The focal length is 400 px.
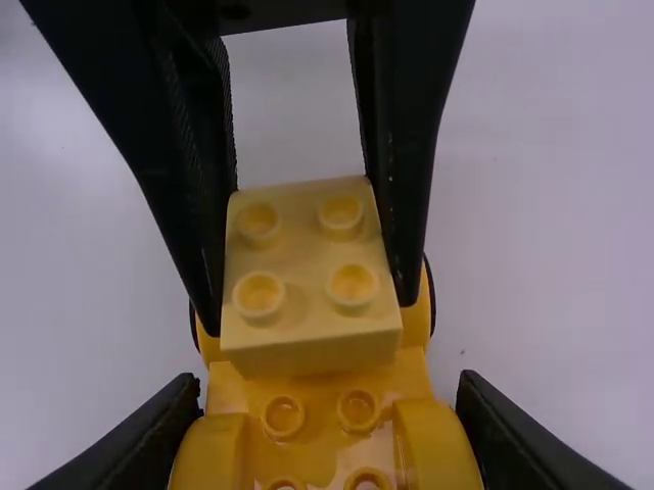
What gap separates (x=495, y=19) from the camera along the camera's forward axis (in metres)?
0.234

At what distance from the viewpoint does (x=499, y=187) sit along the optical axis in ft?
0.502

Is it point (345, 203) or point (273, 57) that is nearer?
point (345, 203)

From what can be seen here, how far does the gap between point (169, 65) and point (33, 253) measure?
0.117m

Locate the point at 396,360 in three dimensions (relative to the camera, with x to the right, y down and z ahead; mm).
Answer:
(15, 24, 88)

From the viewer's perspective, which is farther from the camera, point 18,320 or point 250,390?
point 18,320

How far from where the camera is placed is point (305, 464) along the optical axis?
0.078 meters

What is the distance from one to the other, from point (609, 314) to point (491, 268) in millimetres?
36

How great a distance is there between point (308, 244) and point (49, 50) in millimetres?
243

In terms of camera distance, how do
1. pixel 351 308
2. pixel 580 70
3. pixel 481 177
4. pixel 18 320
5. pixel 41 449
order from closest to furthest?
pixel 351 308
pixel 41 449
pixel 18 320
pixel 481 177
pixel 580 70

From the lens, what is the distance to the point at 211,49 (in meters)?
0.099

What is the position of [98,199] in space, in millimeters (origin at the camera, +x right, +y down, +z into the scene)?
(-90, -20, 156)

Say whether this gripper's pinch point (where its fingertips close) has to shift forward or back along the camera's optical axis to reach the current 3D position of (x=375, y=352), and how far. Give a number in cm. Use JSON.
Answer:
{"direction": "back", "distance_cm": 1.9}

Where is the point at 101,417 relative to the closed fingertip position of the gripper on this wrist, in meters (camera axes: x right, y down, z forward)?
(-0.062, 0.010, 0.012)

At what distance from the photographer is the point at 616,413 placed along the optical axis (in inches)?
4.07

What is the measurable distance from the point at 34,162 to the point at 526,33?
0.850 feet

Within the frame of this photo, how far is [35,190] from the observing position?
0.161 meters

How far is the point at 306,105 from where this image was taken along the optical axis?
188 mm

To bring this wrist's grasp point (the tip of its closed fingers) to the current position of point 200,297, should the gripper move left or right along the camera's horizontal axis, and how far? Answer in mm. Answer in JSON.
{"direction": "left", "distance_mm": 24}

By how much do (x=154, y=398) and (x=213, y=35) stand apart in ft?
0.289

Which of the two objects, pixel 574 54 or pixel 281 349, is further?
pixel 574 54

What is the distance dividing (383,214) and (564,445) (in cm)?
4.8

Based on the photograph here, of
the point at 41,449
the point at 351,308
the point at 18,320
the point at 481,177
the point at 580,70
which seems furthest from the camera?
the point at 580,70

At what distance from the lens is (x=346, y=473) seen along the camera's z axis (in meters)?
0.077

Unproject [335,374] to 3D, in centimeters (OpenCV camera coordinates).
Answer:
(0.2, 2.7, 8.5)

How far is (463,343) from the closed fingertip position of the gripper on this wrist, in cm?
4.5

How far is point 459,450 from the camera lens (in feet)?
0.212
